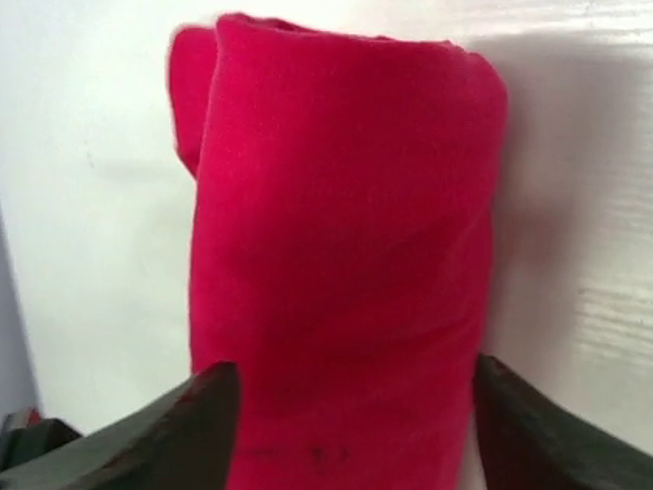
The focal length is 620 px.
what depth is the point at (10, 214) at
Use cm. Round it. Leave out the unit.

54

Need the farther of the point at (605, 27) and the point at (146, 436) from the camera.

point at (605, 27)

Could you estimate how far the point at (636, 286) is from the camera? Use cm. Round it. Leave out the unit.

18

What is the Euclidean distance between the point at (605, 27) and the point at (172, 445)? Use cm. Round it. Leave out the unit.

16

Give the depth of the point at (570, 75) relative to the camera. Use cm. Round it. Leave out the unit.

18

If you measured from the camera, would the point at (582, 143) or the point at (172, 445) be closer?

point at (172, 445)

